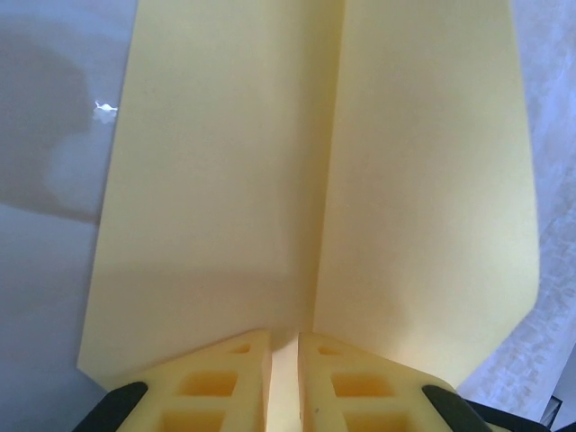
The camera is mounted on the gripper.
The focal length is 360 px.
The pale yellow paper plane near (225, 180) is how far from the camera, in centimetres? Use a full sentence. The pale yellow paper plane near (225, 180) has a depth from the camera of 7.1 cm.
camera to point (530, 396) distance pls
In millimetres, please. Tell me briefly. The camera is separated from point (530, 396) by 363 mm.
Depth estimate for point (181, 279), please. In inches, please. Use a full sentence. Seen from the camera, point (181, 279) lies at a depth of 2.8 in.
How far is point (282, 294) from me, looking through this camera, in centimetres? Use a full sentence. From where the picture was taken, point (282, 294) is about 9.1 cm away.
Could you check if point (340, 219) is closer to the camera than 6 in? Yes.
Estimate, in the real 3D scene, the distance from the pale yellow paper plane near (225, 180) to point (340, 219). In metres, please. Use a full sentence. The vector from the pale yellow paper plane near (225, 180) to point (340, 219) has a length of 0.038 m.
